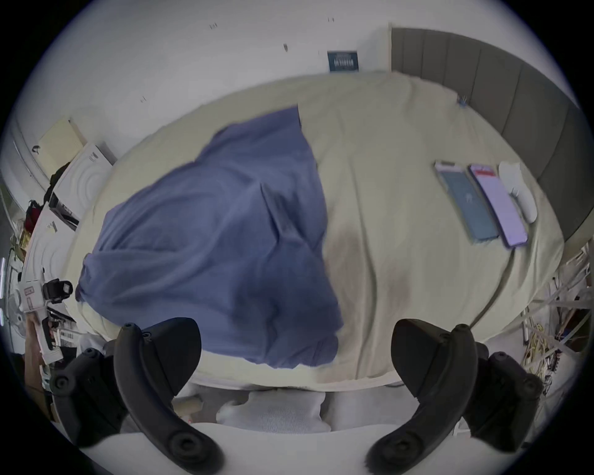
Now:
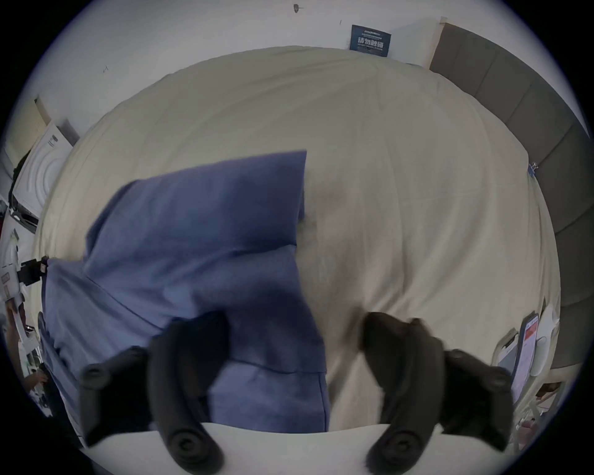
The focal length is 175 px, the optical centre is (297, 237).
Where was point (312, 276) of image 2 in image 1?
[304, 136]
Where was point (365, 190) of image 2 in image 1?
[322, 119]
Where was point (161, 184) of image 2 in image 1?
[242, 132]
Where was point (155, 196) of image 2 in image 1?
[240, 135]
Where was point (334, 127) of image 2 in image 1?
[311, 108]
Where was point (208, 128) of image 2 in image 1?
[258, 116]
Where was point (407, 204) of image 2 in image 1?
[339, 119]
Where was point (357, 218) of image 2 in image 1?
[319, 125]
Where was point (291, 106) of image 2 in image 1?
[293, 105]
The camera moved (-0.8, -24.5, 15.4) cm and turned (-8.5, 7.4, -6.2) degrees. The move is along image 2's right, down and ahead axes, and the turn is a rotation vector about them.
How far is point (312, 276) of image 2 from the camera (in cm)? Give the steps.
In image 1: (304, 136)
Lens distortion: too large to triangulate
Depth ≈ 10.2 cm
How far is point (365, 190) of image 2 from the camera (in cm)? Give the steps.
In image 1: (322, 119)
Lens distortion: too large to triangulate
Depth ≈ 12.0 cm
